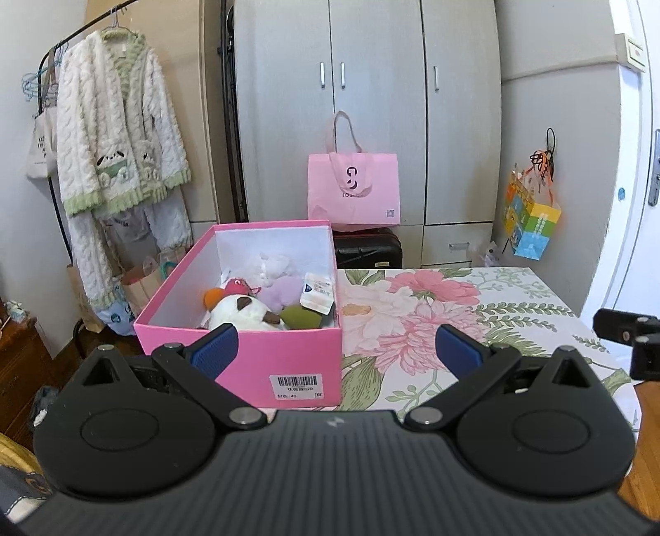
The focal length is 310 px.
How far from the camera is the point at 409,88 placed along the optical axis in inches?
39.06

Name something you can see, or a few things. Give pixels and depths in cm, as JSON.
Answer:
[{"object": "white plush", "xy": [243, 311], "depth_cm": 30.9}, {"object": "pink tote bag", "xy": [355, 189], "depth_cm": 102.5}, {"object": "cream cardigan", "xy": [118, 135], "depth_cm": 74.6}, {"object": "black suitcase", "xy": [369, 247], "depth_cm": 101.4}, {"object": "floral table", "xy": [474, 304], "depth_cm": 45.9}, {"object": "pink box", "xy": [264, 363], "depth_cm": 26.2}]

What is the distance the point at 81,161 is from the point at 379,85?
1.013 meters

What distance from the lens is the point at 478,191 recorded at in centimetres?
117.5

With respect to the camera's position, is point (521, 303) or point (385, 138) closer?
point (521, 303)

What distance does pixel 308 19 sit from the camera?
0.865 meters

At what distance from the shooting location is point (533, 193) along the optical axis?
804 mm

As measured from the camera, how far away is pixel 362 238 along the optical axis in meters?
1.043

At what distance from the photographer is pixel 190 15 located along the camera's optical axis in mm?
878

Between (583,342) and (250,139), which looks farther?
(250,139)

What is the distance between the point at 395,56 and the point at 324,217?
0.657m

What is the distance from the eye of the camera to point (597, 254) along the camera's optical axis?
60.0 centimetres

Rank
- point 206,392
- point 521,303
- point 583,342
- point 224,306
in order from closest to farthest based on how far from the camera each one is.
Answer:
point 206,392 < point 224,306 < point 583,342 < point 521,303

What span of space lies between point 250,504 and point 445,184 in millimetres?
1252

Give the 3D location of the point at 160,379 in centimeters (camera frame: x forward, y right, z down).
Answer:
(7.7, -5.2, 3.8)

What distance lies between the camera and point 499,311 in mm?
432

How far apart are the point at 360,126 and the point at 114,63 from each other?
3.026 ft

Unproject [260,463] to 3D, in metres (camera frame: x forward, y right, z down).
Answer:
(0.044, -0.013, 0.037)
